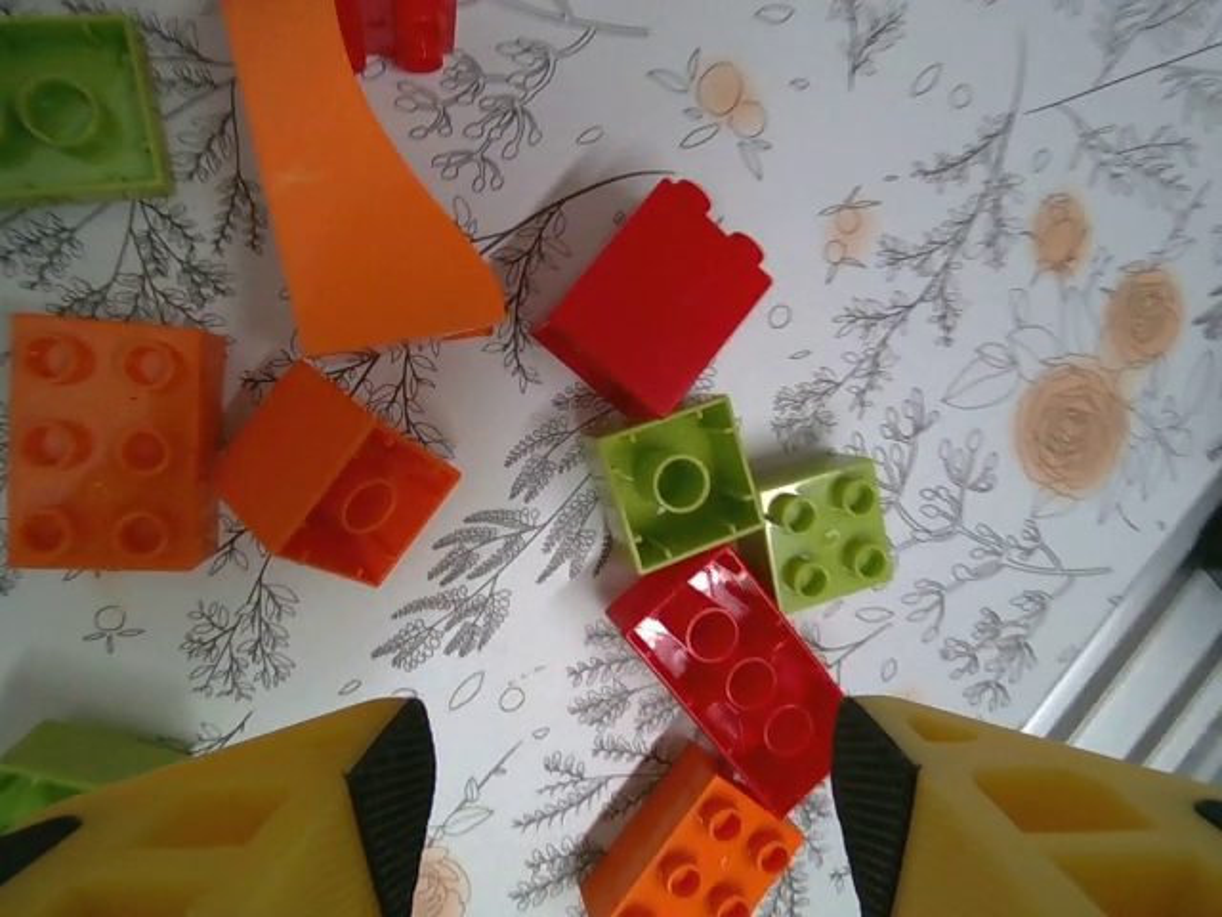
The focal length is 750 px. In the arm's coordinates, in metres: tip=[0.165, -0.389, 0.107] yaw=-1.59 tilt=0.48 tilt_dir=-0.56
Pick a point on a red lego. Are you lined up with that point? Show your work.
Red lego: pixel (736, 679)
Going straight down, the gripper lands at: (533, 585)
Offset right in the picture ≈ 0.044 m
Offset up in the picture ≈ -0.022 m
Picture right, in the arm's axes = (cos(yaw), sin(yaw)) = (cos(-1.59), sin(-1.59)) = (-0.019, -1.000)
Picture up, in the arm's axes = (-sin(yaw), cos(yaw)) = (1.000, -0.019)
Move = offset right × picture right + offset up × picture up = 0.044 × (-0.019, -1.000) + (-0.022) × (1.000, -0.019) = (-0.023, -0.044) m
Target = tip + move = (0.165, -0.389) + (-0.023, -0.044) = (0.142, -0.433) m
Length of the move = √((-0.023)² + (-0.044)²) = 0.050 m
Lined up (within 0.02 m)? 0.050 ≥ 0.02, so no
